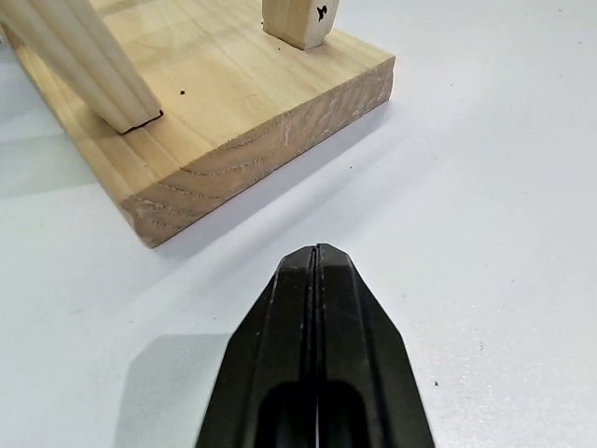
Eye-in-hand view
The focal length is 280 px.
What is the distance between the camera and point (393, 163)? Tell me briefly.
Maybe 5.8 inches.
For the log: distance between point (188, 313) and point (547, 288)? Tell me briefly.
I'd say 5.3 inches.
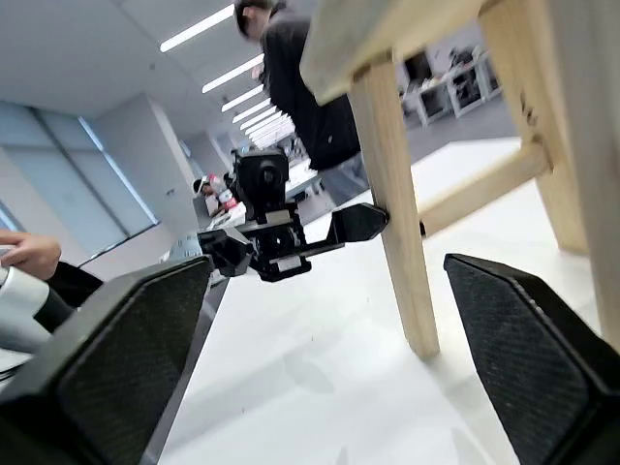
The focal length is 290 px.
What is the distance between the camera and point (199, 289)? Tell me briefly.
Maybe 3.6 inches.
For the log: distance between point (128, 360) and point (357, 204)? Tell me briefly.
I'd say 7.3 inches.
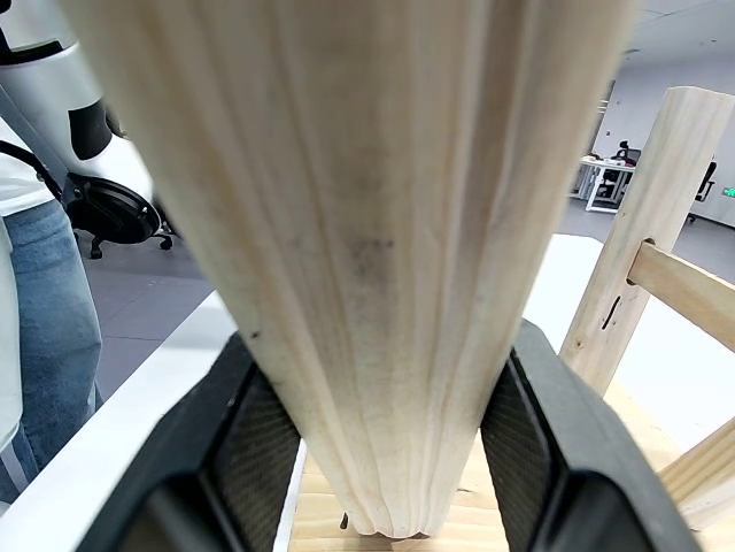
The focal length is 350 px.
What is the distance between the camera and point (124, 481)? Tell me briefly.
Maybe 2.0 inches.
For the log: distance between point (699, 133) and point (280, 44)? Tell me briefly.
I'd say 8.2 inches.
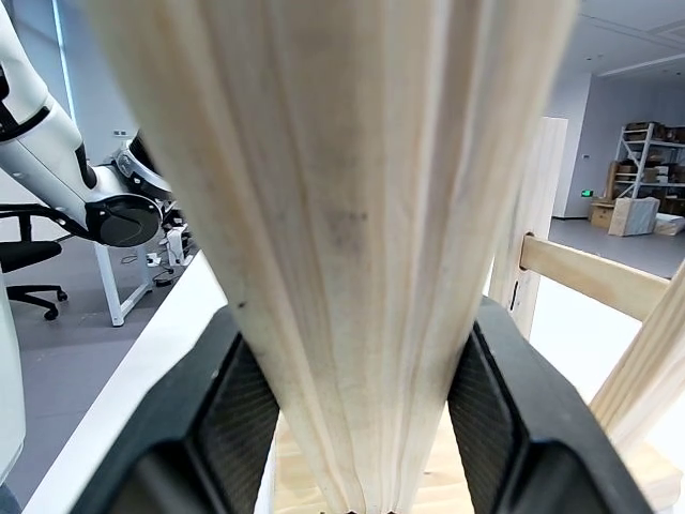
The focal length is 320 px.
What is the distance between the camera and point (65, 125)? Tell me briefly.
Maybe 12.4 inches.
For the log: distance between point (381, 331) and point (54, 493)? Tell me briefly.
I'd say 11.5 inches.
